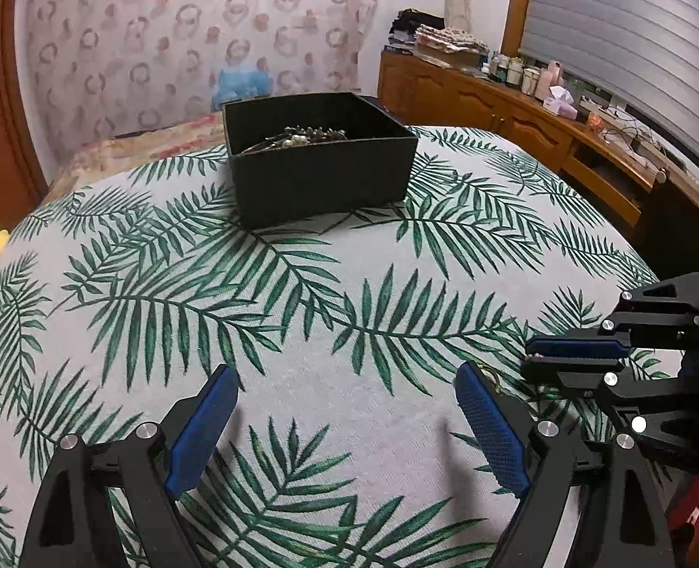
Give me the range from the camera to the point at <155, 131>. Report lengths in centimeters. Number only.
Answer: 103.9
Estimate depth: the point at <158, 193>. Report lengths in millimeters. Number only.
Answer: 228
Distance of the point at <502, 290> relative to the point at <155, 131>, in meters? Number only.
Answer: 1.455
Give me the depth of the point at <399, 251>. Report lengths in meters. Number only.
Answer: 0.200
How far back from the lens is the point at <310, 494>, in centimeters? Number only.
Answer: 10.3
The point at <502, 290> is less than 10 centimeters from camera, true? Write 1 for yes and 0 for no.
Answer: 0
